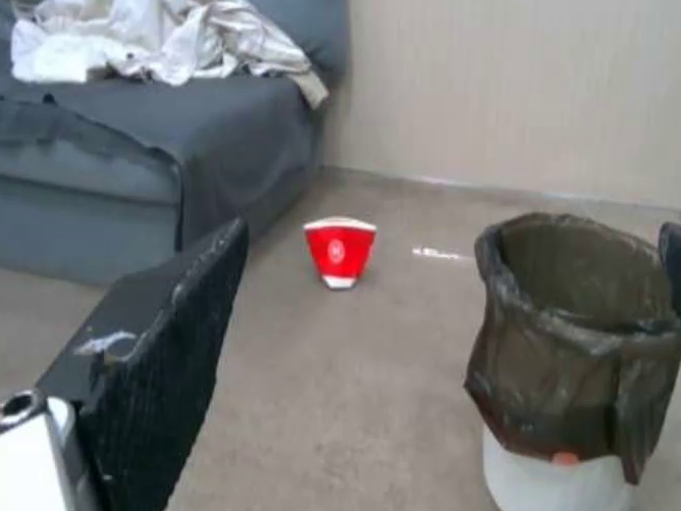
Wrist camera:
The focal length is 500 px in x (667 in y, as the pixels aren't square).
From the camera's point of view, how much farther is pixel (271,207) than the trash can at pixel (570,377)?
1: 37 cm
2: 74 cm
2
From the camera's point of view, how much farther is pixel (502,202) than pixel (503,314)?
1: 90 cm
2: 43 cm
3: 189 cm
1
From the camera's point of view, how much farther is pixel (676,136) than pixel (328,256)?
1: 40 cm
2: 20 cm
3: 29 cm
3
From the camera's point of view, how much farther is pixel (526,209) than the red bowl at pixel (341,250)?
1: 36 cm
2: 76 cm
1
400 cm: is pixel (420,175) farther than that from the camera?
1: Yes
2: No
2
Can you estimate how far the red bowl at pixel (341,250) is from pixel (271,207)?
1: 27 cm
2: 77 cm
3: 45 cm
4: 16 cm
1
